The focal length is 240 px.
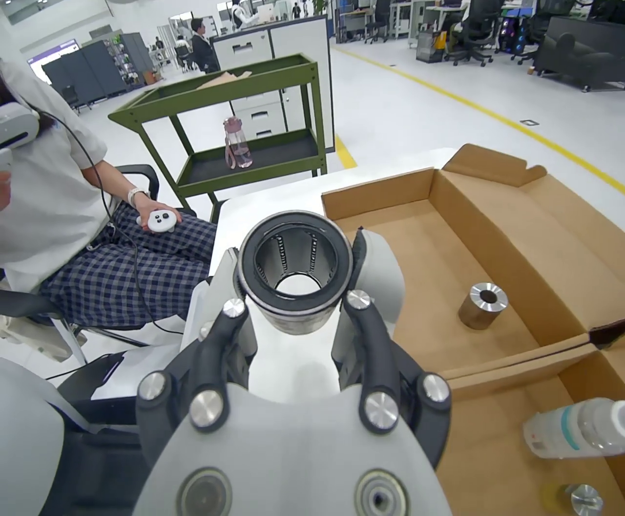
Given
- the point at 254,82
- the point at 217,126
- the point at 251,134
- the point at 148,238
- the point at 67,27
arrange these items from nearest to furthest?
the point at 148,238, the point at 254,82, the point at 251,134, the point at 217,126, the point at 67,27

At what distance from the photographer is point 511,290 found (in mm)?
281

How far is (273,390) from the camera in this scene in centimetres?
28.9

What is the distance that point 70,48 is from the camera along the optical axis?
457.8 centimetres

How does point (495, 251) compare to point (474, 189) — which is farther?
point (474, 189)

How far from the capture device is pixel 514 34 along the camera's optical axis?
316.6 cm

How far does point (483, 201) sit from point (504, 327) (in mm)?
186

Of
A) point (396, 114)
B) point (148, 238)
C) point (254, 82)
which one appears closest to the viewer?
point (148, 238)

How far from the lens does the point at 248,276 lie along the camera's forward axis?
0.103m

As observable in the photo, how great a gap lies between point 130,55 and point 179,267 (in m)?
6.731

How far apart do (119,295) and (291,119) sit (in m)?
1.740

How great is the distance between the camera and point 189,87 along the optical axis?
37.65 inches

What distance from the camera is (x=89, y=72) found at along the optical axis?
4.462 m

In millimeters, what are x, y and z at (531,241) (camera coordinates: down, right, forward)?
(-9, 301, 287)

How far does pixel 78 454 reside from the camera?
46.0 cm

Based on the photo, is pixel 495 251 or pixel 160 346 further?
pixel 160 346

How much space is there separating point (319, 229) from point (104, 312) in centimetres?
65.1

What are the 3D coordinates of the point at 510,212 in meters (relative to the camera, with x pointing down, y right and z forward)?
(-0.054, 0.314, 0.336)

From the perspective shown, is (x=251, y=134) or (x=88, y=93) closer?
(x=251, y=134)

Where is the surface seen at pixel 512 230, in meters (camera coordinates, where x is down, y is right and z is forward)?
(-0.024, 0.280, 0.295)

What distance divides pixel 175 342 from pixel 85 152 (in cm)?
54.3

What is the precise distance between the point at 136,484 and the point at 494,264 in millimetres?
827

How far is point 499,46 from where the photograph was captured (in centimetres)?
334.6
